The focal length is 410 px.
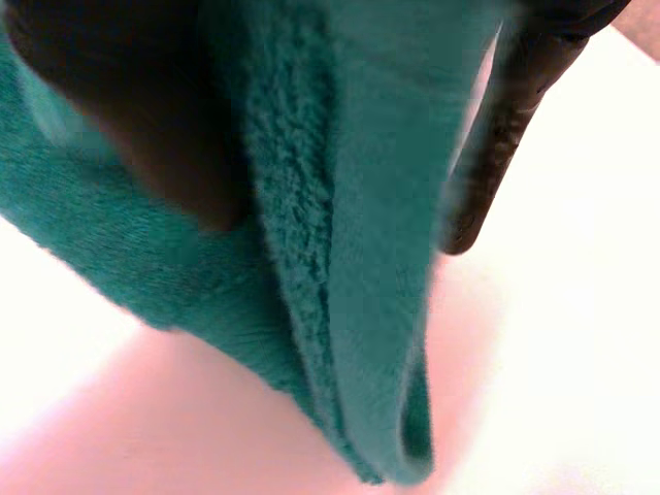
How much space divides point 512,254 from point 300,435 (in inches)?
6.07

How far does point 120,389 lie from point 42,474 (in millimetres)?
31

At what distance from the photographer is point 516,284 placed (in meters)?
0.22

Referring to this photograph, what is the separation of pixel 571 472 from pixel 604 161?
0.24m

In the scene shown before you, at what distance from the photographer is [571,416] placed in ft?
0.62

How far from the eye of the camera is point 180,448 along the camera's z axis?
0.14 m

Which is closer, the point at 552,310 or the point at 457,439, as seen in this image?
the point at 457,439

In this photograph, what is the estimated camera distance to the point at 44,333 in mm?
137

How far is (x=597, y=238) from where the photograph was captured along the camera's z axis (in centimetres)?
26.2

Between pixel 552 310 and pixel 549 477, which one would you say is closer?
pixel 549 477

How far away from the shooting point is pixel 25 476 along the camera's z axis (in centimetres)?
12.3

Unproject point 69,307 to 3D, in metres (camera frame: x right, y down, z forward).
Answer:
(-0.091, 0.023, 0.143)

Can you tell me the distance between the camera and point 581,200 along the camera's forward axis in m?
0.28

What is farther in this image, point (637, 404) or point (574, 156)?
point (574, 156)

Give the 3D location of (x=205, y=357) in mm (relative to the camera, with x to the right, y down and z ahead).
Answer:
(-45, 42, 150)

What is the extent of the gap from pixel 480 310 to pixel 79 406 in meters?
0.17

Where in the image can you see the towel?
(351,206)

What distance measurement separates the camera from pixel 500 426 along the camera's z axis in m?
0.18
